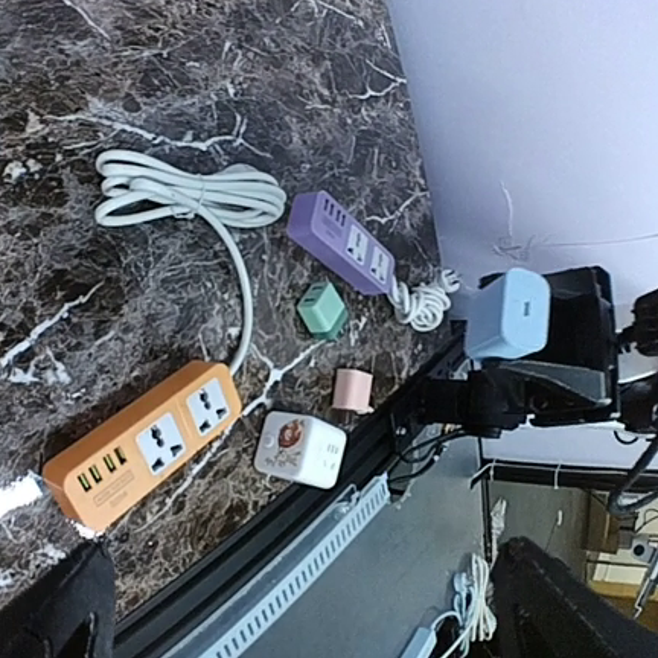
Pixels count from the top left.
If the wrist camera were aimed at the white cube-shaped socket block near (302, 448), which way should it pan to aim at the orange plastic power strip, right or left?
left
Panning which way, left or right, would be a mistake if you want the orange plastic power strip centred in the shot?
right
